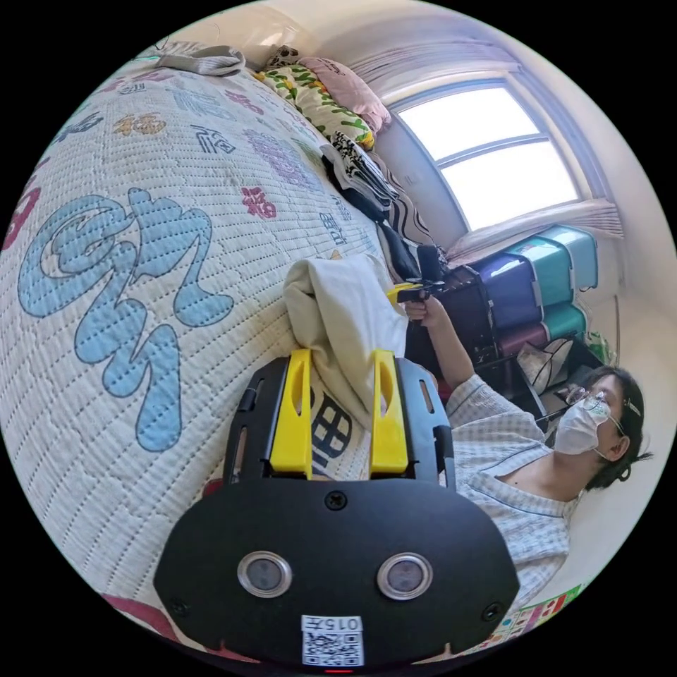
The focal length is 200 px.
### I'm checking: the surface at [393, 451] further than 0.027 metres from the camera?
Yes.

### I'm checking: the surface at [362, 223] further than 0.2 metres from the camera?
Yes.

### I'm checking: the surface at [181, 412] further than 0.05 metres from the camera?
Yes.

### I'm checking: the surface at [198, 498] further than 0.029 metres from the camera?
Yes.

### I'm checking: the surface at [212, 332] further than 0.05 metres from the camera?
Yes.

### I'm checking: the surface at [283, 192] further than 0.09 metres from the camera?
Yes.

